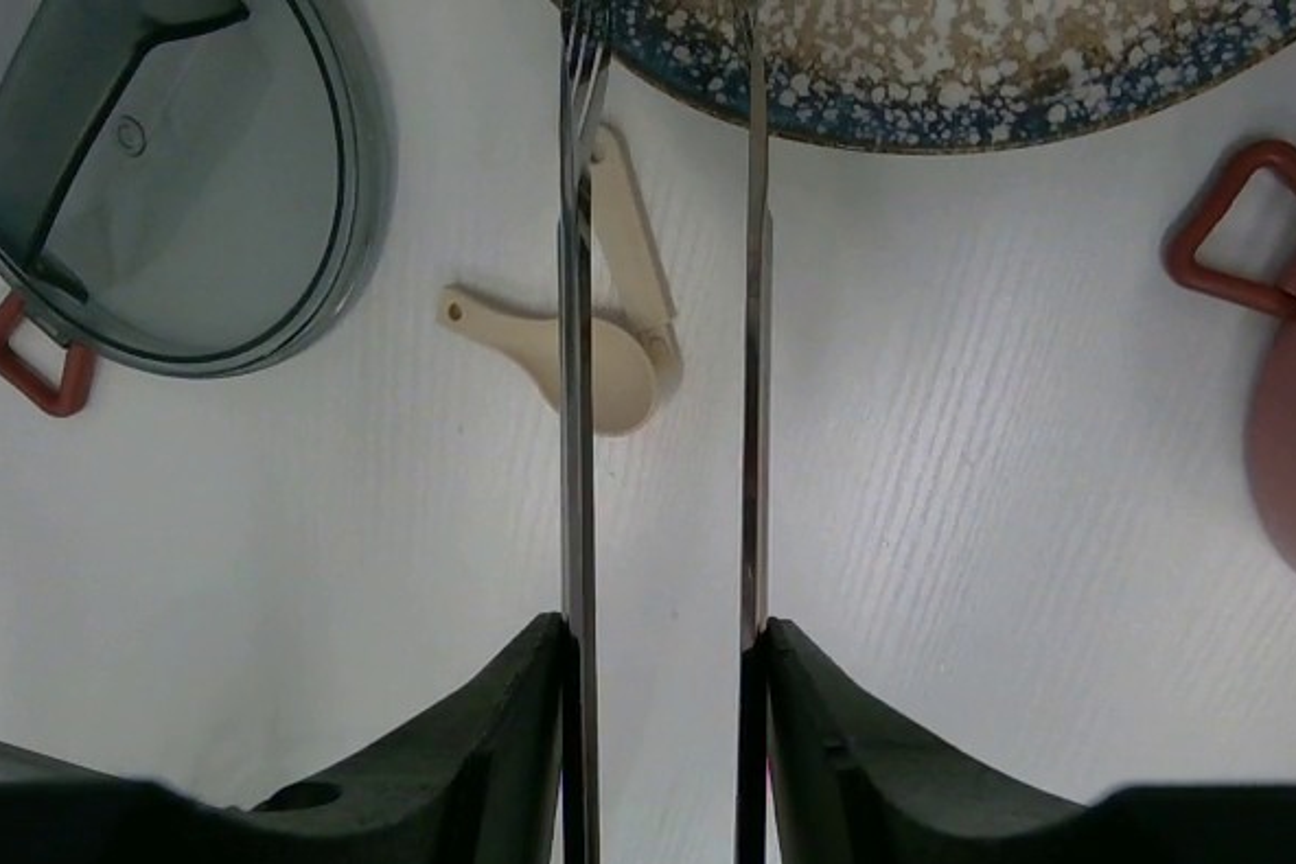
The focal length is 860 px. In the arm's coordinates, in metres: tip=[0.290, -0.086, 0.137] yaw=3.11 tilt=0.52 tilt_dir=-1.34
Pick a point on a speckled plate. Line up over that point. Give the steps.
Speckled plate: at (876, 75)
Going straight down, the gripper lands at: (734, 457)
Offset right in the image ≈ 0.033 m
Offset up in the image ≈ 0.103 m
Image right, in the arm's axes = (cos(yaw), sin(yaw)) = (cos(3.11), sin(3.11)) = (-1.000, 0.032)
Image up, in the arm's axes = (-sin(yaw), cos(yaw)) = (-0.032, -1.000)
Move = offset right × image right + offset up × image up = 0.033 × (-1.000, 0.032) + 0.103 × (-0.032, -1.000) = (-0.036, -0.102) m
Target = tip + move = (0.290, -0.086) + (-0.036, -0.102) = (0.254, -0.188) m
Length of the move = √((-0.036)² + (-0.102)²) = 0.108 m
Already lined up (within 0.02 m)? 0.108 ≥ 0.02, so no
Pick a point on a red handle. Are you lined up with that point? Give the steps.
Red handle: at (62, 399)
Going straight down, the gripper lands at: (734, 457)
Offset right in the image ≈ -0.234 m
Offset up in the image ≈ 0.009 m
Image right, in the arm's axes = (cos(yaw), sin(yaw)) = (cos(3.11), sin(3.11)) = (-1.000, 0.032)
Image up, in the arm's axes = (-sin(yaw), cos(yaw)) = (-0.032, -1.000)
Move = offset right × image right + offset up × image up = -0.234 × (-1.000, 0.032) + 0.009 × (-0.032, -1.000) = (0.234, -0.016) m
Target = tip + move = (0.290, -0.086) + (0.234, -0.016) = (0.524, -0.102) m
Length of the move = √(0.234² + (-0.016)²) = 0.235 m
Lined up (within 0.02 m)? 0.235 ≥ 0.02, so no
